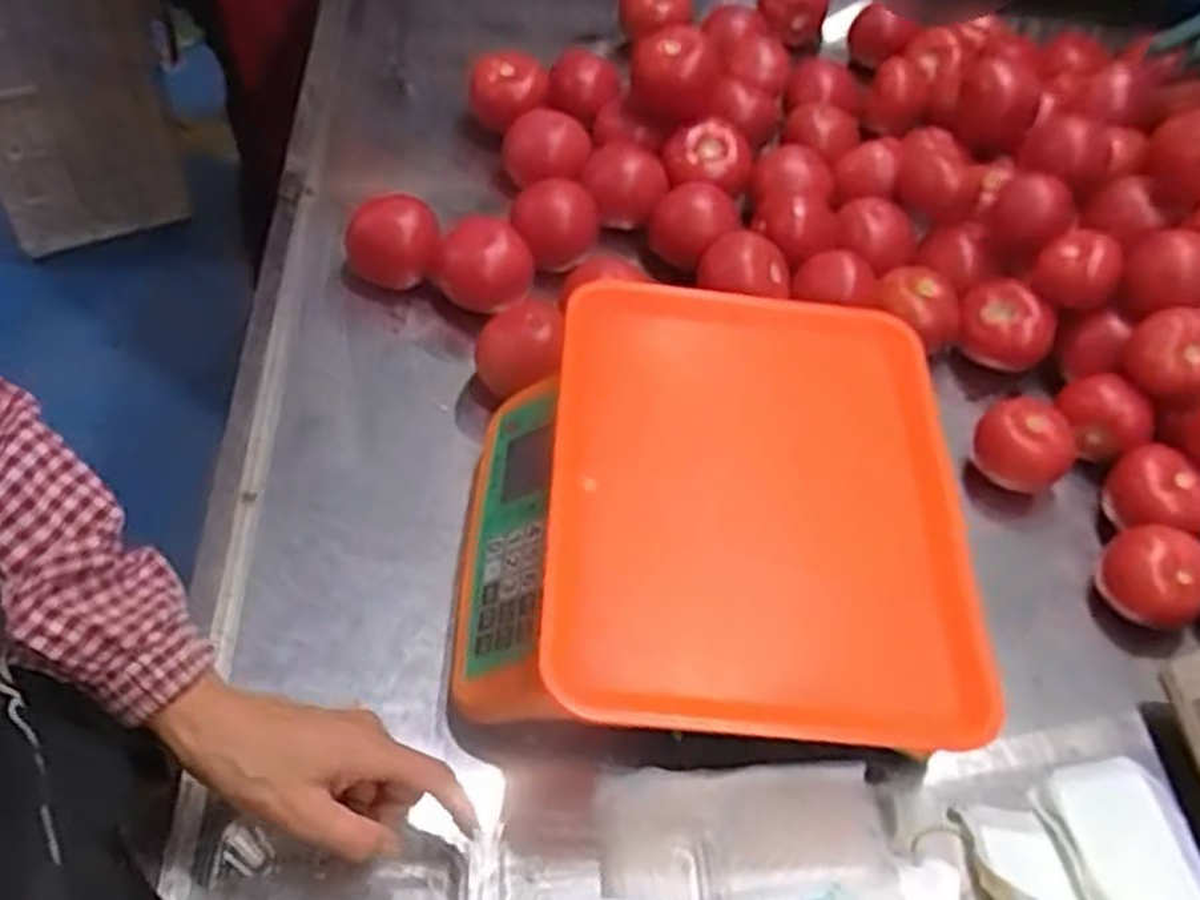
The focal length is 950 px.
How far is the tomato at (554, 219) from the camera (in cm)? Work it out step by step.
Edge pixels: (554, 178), (554, 272)
True size: about 7.7 cm
Size in pixels = 272 - 178 = 94 px
Distance = focal length * true size / size in pixels = 950 * 7.7 / 94 = 77.8 cm
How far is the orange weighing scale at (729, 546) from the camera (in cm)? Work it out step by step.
Edge pixels: (450, 669), (998, 669)
True size: about 33.5 cm
Size in pixels = 998 - 450 = 548 px
Distance = focal length * true size / size in pixels = 950 * 33.5 / 548 = 58.1 cm
